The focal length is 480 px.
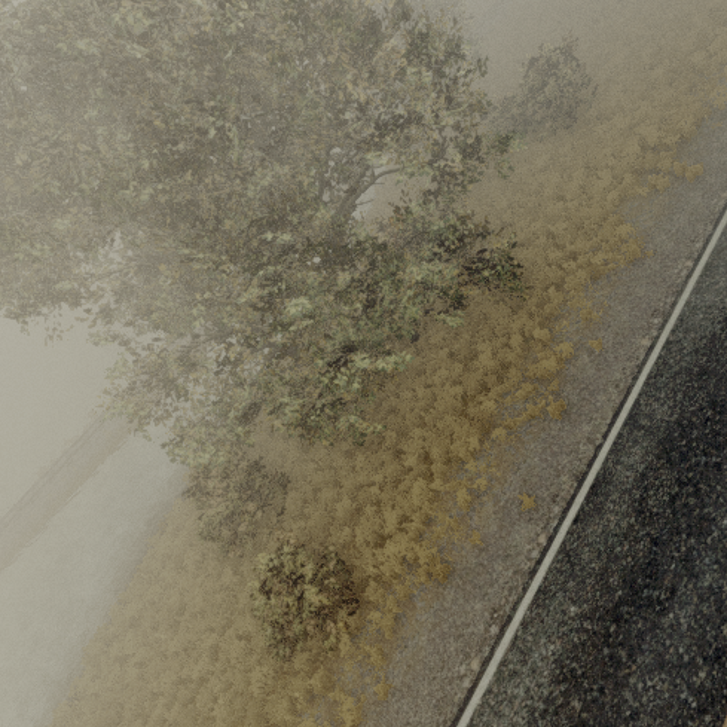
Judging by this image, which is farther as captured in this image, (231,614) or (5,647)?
(5,647)

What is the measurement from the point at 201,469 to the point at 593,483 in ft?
37.1

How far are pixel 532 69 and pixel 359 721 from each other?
993 inches

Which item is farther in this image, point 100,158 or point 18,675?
point 18,675

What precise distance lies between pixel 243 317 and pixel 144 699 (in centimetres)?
1242

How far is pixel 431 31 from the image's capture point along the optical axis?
1142 cm

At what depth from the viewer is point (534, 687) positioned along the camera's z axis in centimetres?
909

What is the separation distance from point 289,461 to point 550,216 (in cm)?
1372

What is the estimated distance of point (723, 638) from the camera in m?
7.83

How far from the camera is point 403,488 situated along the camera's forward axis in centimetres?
1418

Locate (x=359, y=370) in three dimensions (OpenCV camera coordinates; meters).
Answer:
(-0.09, 0.17, 13.32)

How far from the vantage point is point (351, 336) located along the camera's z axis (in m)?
14.1

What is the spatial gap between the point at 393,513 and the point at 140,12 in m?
12.6

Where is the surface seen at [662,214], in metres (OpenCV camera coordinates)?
(9.77, -4.88, 14.96)

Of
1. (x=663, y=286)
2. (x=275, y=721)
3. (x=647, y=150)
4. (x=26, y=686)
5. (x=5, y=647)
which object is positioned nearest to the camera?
(x=275, y=721)

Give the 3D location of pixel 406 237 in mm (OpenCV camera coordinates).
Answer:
(1786, -5163, 18989)

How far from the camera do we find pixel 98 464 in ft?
102

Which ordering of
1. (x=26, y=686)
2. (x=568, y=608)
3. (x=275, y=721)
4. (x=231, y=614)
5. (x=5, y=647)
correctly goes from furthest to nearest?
1. (x=5, y=647)
2. (x=26, y=686)
3. (x=231, y=614)
4. (x=275, y=721)
5. (x=568, y=608)

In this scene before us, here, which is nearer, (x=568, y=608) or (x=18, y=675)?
(x=568, y=608)

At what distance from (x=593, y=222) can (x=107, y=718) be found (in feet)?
74.8

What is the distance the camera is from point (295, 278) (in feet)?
40.1
